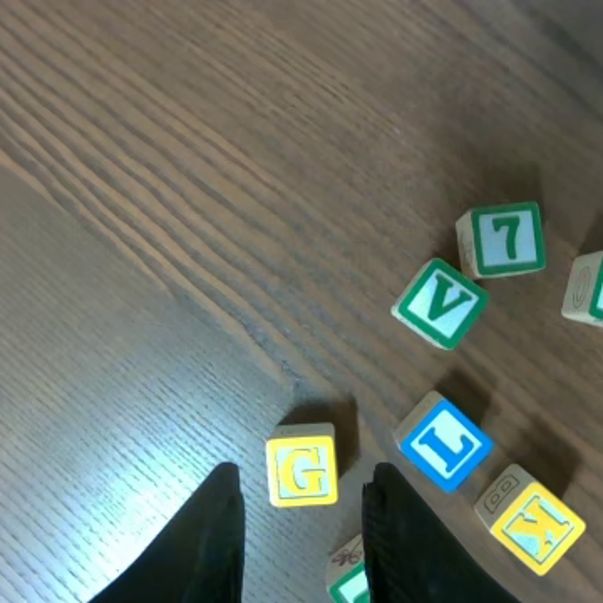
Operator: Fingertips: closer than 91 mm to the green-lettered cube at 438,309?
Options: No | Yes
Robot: No
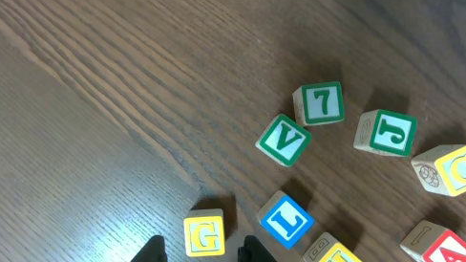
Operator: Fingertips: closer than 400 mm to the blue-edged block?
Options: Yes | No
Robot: Yes
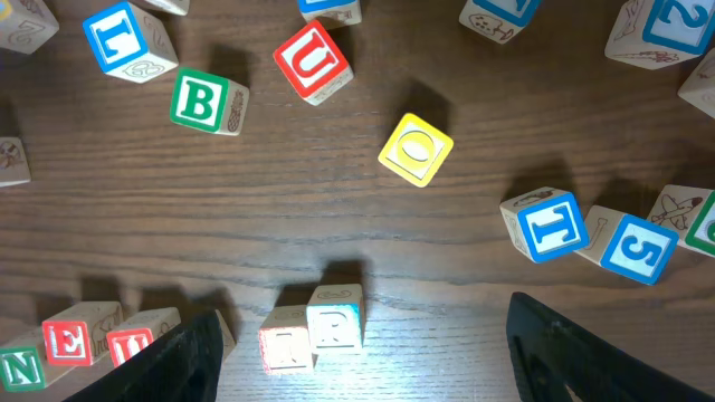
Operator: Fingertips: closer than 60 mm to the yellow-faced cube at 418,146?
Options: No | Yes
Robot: No
